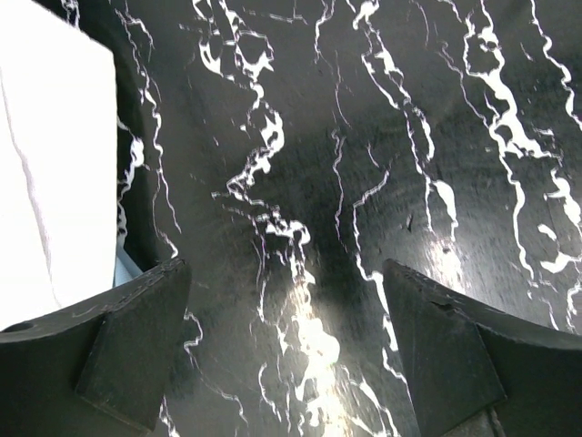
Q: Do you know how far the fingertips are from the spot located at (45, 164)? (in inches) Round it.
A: 7 inches
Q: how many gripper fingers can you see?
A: two
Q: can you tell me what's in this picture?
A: a dark gripper is over a shiny black surface with white marble-like veins, and there's a plain white item with a straight edge at the left.
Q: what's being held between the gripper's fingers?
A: nothing, it's empty
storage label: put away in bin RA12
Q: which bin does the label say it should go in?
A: it should go in bin RA12.
